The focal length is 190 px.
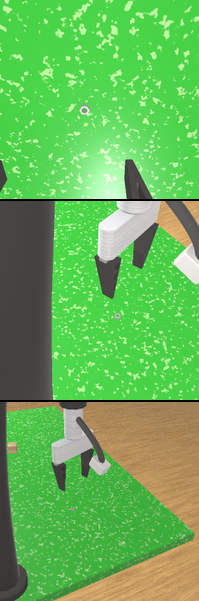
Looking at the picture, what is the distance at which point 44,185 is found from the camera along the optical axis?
10.04 inches

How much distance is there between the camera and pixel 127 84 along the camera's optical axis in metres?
0.195

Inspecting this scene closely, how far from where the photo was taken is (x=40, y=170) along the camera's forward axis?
24.4 cm

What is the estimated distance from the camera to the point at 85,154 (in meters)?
0.233

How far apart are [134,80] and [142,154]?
0.326 feet

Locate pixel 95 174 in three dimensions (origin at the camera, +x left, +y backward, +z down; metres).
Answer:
(0.005, -0.246, 0.100)

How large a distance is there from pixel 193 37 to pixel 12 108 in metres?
0.199

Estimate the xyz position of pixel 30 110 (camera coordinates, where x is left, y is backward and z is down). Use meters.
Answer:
(0.076, -0.208, 0.012)

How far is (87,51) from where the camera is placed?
0.181 metres

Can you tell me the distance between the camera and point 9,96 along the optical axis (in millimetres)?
202

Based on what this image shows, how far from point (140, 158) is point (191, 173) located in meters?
0.076

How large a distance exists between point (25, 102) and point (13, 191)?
13.9 cm

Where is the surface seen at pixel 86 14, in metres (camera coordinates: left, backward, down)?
(0.012, -0.168, -0.076)

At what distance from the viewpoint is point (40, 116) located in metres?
0.211

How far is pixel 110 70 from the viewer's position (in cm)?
18.9

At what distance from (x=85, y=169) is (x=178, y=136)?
4.90 inches

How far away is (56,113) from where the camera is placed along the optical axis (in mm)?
209
